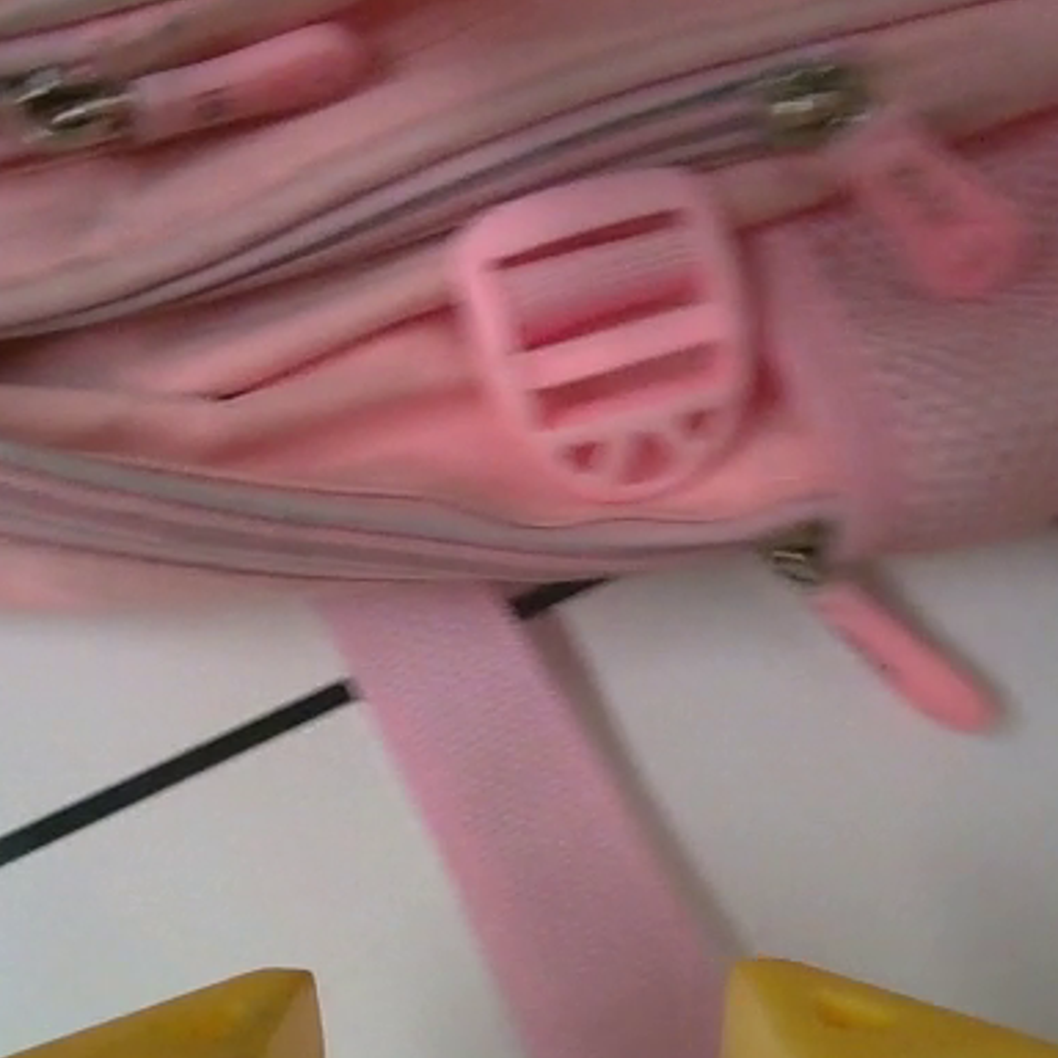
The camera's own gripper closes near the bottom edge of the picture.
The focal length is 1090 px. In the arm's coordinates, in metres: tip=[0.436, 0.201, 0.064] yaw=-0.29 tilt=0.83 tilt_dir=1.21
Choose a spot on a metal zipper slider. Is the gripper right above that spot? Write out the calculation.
Metal zipper slider: at (929, 679)
Spot straight below the gripper: (487, 1028)
Gap right in the image ~ 0.062 m
Gap up in the image ~ 0.045 m
Image right, in the arm's axes = (cos(yaw), sin(yaw)) = (cos(-0.29), sin(-0.29)) = (0.958, -0.286)
Image up, in the arm's axes = (-sin(yaw), cos(yaw)) = (0.286, 0.958)
Move = gap right * image right + gap up * image up = 0.062 * (0.958, -0.286) + 0.045 * (0.286, 0.958) = (0.072, 0.025) m
New position = tip + move = (0.436, 0.201) + (0.072, 0.025) = (0.508, 0.226) m
Length of the move = sqrt(0.072**2 + 0.025**2) = 0.076 m
Lined up (within 0.02 m)? 0.076 >= 0.02, so no
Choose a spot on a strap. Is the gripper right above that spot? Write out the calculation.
Strap: at (607, 965)
Spot straight below the gripper: (487, 1028)
Gap right in the image ~ 0.016 m
Gap up in the image ~ 0.007 m
Image right, in the arm's axes = (cos(yaw), sin(yaw)) = (cos(-0.29), sin(-0.29)) = (0.958, -0.286)
Image up, in the arm's axes = (-sin(yaw), cos(yaw)) = (0.286, 0.958)
Move = gap right * image right + gap up * image up = 0.016 * (0.958, -0.286) + 0.007 * (0.286, 0.958) = (0.017, 0.002) m
New position = tip + move = (0.436, 0.201) + (0.017, 0.002) = (0.453, 0.203) m
Length of the move = sqrt(0.017**2 + 0.002**2) = 0.017 m
Lined up (within 0.02 m)? 0.017 < 0.02, so yes
